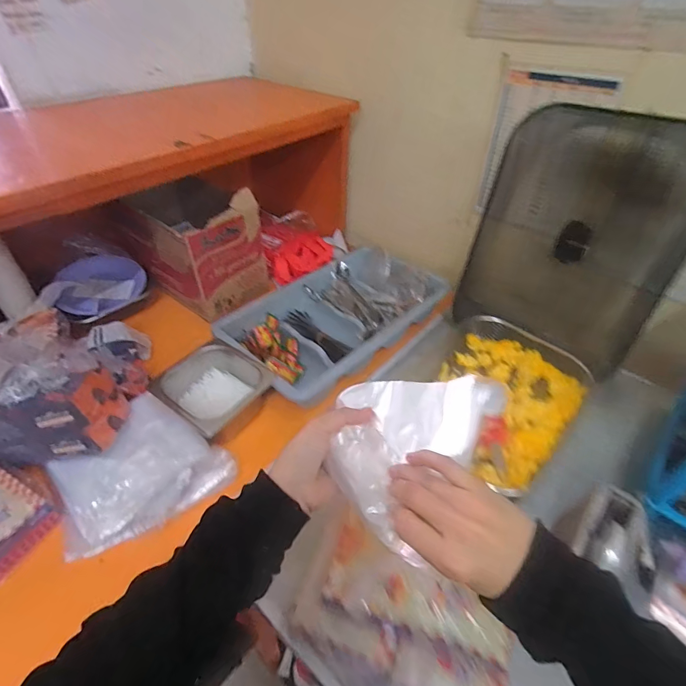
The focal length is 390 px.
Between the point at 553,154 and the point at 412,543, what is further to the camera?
the point at 553,154

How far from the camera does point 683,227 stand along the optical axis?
68.2 centimetres

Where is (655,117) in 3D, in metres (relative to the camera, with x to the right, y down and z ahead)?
(0.535, -0.388, 0.676)

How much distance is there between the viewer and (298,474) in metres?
0.34

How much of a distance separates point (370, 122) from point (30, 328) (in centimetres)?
92.7

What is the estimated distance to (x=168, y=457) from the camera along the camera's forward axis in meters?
0.63

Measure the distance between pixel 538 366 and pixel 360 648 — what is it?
60.2 cm

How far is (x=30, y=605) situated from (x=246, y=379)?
0.46 meters

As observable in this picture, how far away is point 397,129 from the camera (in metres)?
1.00

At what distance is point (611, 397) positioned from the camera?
813mm

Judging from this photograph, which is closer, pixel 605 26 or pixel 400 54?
pixel 605 26

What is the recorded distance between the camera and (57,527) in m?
0.60

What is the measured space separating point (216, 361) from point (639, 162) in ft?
2.88

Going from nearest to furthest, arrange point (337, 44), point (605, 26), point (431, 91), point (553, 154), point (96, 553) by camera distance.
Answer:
point (96, 553) → point (605, 26) → point (553, 154) → point (431, 91) → point (337, 44)

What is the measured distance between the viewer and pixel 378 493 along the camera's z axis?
327mm

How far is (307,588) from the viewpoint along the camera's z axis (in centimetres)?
42.7

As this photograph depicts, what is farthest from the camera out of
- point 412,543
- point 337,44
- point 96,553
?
point 337,44

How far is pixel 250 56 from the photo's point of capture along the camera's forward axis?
1125 mm

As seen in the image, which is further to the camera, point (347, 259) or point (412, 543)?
point (347, 259)

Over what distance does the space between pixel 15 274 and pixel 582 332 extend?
1226mm

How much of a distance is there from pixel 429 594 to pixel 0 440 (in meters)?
0.68

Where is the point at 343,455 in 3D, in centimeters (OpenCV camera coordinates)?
(0.0, 10.0, 34.9)

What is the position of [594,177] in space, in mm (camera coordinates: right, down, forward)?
(498, -328, 780)
